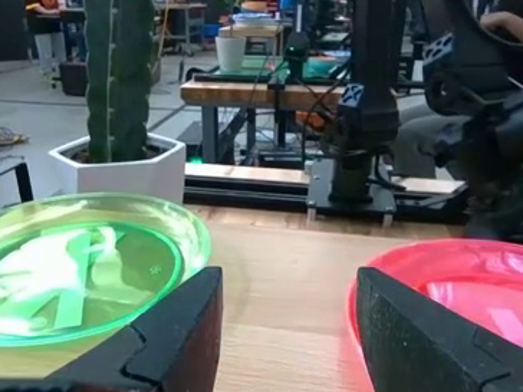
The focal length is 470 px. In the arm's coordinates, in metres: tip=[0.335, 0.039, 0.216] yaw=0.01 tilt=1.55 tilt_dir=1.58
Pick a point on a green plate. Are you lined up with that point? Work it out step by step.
Green plate: at (53, 269)
Going straight down, the gripper lands: below the picture
Error right in the picture ≈ -0.130 m
Error up in the picture ≈ 0.149 m
Picture right, in the arm's axes = (cos(yaw), sin(yaw)) = (cos(0.01), sin(0.01)) = (1.000, 0.010)
Picture up, in the arm's axes = (-sin(yaw), cos(yaw)) = (-0.010, 1.000)
Move = error right × picture right + error up × picture up = -0.130 × (1.000, 0.010) + 0.149 × (-0.010, 1.000) = (-0.131, 0.148) m
Goal = tip + move = (0.335, 0.039) + (-0.131, 0.148) = (0.204, 0.187) m
Distance to move = √((-0.131)² + 0.148²) = 0.198 m
Lined up (within 0.02 m)? 0.198 ≥ 0.02, so no
